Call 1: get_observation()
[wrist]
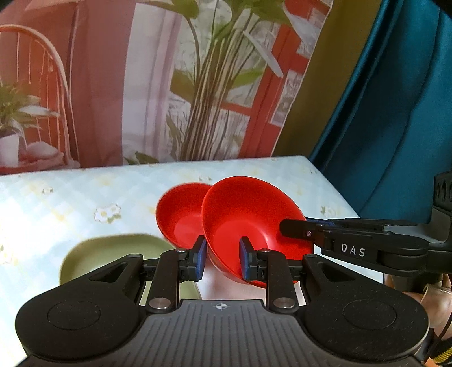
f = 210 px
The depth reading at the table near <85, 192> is 309 millimeters.
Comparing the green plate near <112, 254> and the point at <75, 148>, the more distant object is the point at <75, 148>.
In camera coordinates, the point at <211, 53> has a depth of 338 millimeters.
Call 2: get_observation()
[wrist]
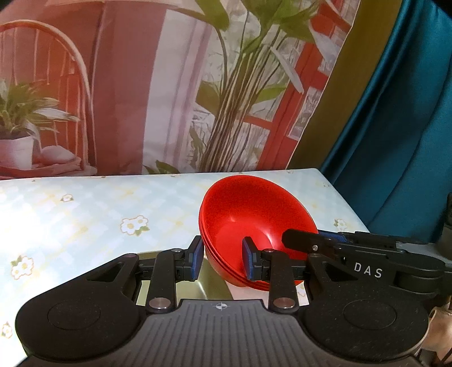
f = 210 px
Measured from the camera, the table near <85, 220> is 279 millimeters away.
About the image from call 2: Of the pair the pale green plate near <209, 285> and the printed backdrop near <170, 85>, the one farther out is the printed backdrop.
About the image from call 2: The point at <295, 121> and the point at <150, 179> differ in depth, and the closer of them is the point at <150, 179>.
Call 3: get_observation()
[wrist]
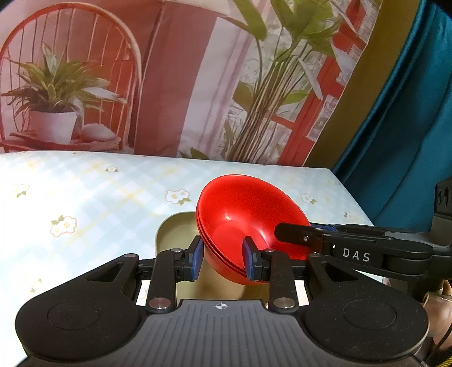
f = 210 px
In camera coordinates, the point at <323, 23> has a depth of 326 millimeters.
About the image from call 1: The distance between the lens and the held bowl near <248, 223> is 219 millimeters.
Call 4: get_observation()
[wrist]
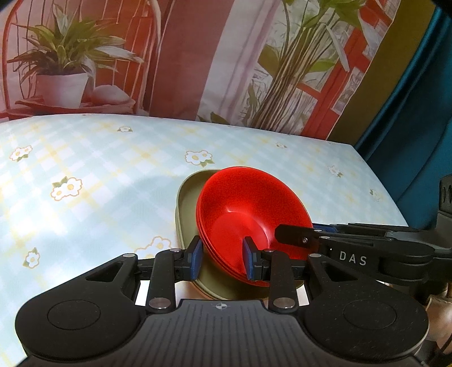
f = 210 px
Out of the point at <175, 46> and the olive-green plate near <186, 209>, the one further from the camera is the point at <175, 46>.
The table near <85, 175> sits 239 millimeters from the camera.
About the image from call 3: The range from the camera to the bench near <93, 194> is 304 millimeters.
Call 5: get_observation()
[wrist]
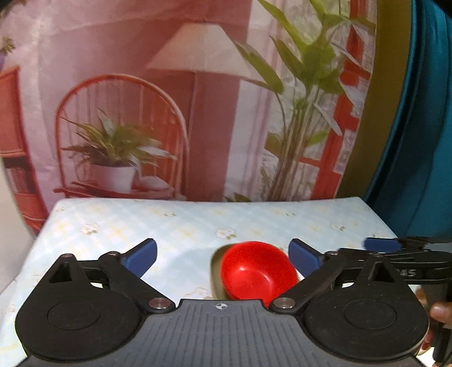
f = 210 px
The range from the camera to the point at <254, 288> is 306 millimeters.
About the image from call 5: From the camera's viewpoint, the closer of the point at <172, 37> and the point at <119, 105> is the point at <172, 37>.
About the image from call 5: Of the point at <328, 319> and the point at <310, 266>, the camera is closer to the point at <328, 319>.
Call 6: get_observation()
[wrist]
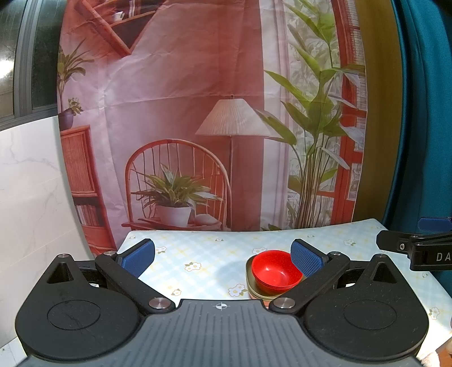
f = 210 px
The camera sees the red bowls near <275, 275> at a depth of 459 millimeters.
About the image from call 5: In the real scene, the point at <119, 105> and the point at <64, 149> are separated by 235 millimeters, point to point.
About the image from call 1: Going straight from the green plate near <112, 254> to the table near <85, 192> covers 154 millimeters.
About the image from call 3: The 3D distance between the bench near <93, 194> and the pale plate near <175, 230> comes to 159 millimeters.
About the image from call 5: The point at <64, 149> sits 488 millimeters from the camera.
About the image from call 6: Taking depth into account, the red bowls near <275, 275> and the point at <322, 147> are 458 millimeters apart.
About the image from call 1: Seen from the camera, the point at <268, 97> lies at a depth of 445 millimeters.
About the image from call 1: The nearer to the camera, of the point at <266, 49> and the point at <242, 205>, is the point at <242, 205>.
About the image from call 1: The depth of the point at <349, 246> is 132 millimeters.
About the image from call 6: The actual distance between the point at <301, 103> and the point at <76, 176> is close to 943 millimeters.
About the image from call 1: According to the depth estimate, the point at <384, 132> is 379 millimeters from the camera.
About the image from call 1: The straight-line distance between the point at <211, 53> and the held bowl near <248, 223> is 320 millimeters.
